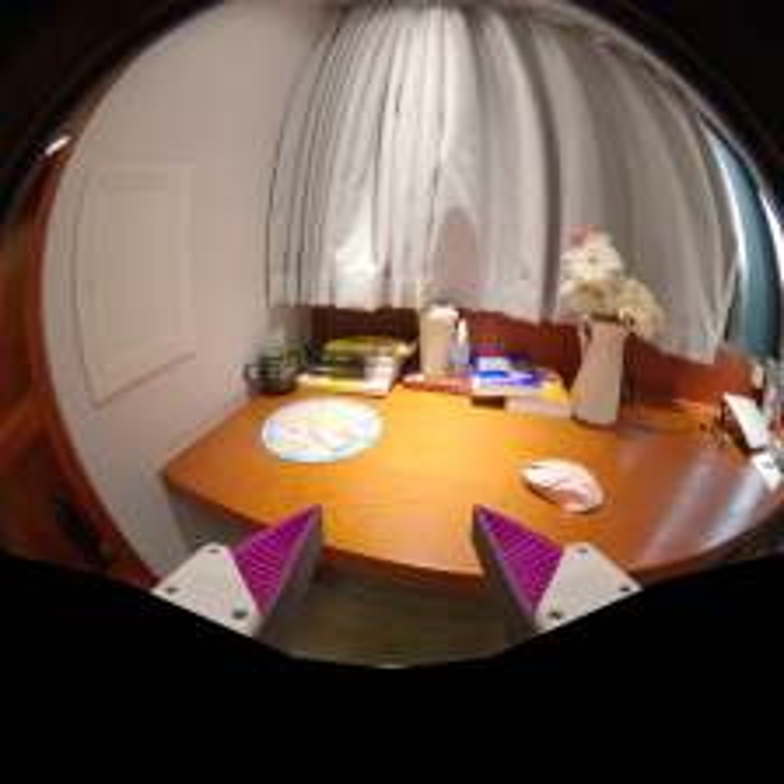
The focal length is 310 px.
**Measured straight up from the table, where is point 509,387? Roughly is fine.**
52 millimeters

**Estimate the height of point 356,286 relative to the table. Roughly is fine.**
235 millimeters

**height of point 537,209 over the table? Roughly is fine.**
416 millimeters

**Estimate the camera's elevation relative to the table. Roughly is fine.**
288 millimeters

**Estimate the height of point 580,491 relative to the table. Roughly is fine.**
33 millimeters

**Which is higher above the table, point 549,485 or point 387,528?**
Point 549,485

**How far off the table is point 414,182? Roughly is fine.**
456 millimeters

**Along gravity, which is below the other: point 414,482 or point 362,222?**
Point 414,482

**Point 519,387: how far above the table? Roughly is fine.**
54 millimeters

